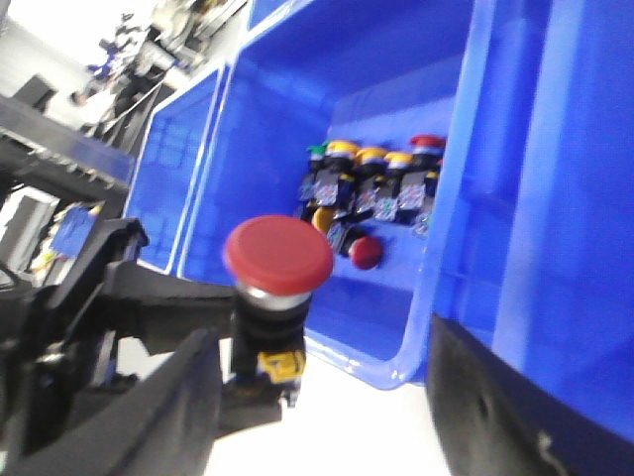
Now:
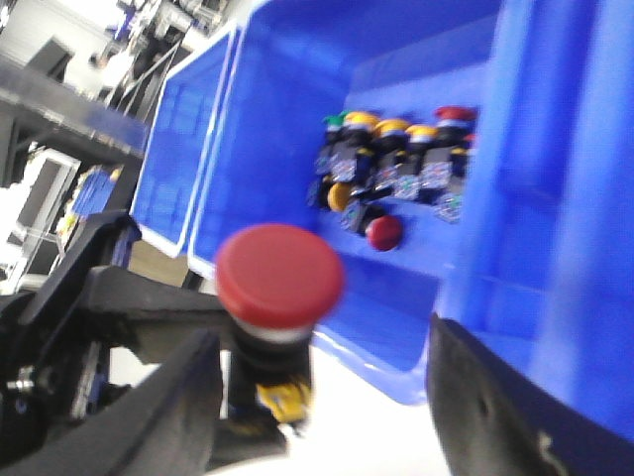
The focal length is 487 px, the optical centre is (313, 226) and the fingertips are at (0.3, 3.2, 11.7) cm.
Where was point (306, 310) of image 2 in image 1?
[306, 279]
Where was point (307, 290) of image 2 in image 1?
[307, 263]
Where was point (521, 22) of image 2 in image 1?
[482, 54]
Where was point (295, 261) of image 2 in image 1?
[296, 242]
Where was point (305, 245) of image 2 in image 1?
[301, 230]
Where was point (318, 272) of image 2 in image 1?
[312, 250]
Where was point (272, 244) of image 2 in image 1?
[276, 229]
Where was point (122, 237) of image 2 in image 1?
[131, 242]
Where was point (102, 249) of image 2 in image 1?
[114, 253]
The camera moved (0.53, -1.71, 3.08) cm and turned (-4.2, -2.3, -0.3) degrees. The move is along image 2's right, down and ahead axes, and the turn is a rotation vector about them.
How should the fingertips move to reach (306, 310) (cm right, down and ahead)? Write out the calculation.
Same point in image 1: (306, 279)
Lens distortion: small
Without the rotation = (306, 279) rotated by (4.2, 2.3, 0.3) degrees = (325, 243)
Disparity in y = 243 - 310 = -67 px
Pixels from centre = 243 - 226 = 17 px
Depth = (focal length * move down - pixels from centre * move ahead) / disparity = (487 * (-1.71) - 17 * 3.08) / (-67) = (-832.77 - 52.36) / (-67) = -885.13 / (-67) = 13.2 cm
Right of the camera = (x - centre x) * depth / focal length = (306 - 313) * 13.2 / 487 = -0.2 cm
Down from the camera = (y - centre y) * depth / focal length = (310 - 226) * 13.2 / 487 = 2.3 cm
Offset = (right, down, depth) - fingertips = (-0.2, 2.3, 13.2) - (0.3, 3.2, 11.7) = (-0.5, -0.9, 1.5) cm
Between the fingers? no
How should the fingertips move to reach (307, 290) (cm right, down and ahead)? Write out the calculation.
Same point in image 1: (307, 263)
Lens distortion: small
Without the rotation = (307, 263) rotated by (4.2, 2.3, 0.3) degrees = (326, 227)
Disparity in y = 227 - 290 = -63 px
Pixels from centre = 227 - 226 = 1 px
Depth = (focal length * move down - pixels from centre * move ahead) / disparity = (487 * (-1.71) - 1 * 3.08) / (-63) = (-832.77 - 3.08) / (-63) = -835.85 / (-63) = 13.3 cm
Right of the camera = (x - centre x) * depth / focal length = (307 - 313) * 13.3 / 487 = -0.2 cm
Down from the camera = (y - centre y) * depth / focal length = (290 - 226) * 13.3 / 487 = 1.7 cm
Offset = (right, down, depth) - fingertips = (-0.2, 1.7, 13.3) - (0.3, 3.2, 11.7) = (-0.5, -1.5, 1.6) cm
Between the fingers? no
